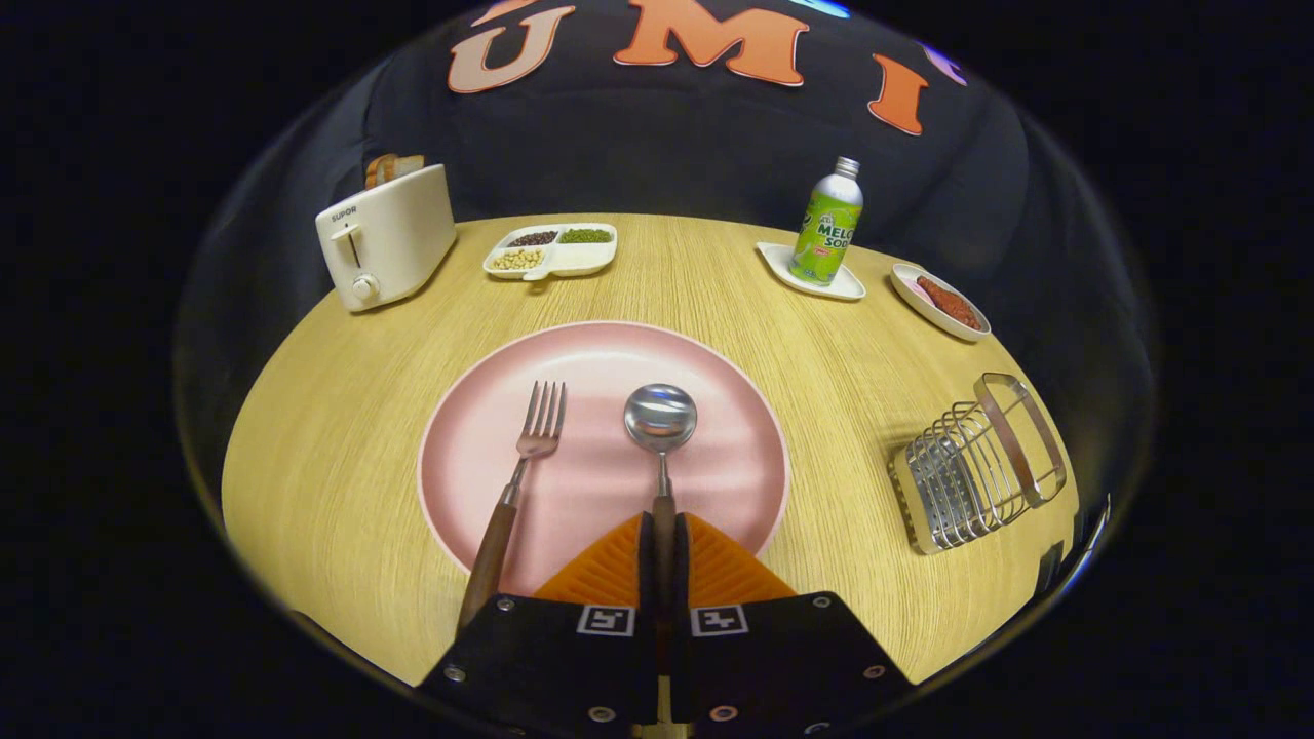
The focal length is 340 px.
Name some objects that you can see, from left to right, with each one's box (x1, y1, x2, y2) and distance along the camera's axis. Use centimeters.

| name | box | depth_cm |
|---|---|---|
| pink plate | [418, 322, 789, 594] | 17.8 |
| fork with wooden handle | [457, 382, 567, 634] | 18.2 |
| white divided plate | [482, 223, 618, 281] | 32.9 |
| white divided plate | [757, 242, 866, 301] | 37.7 |
| green soda bottle | [789, 157, 863, 286] | 27.5 |
| white divided plate | [891, 264, 991, 343] | 41.9 |

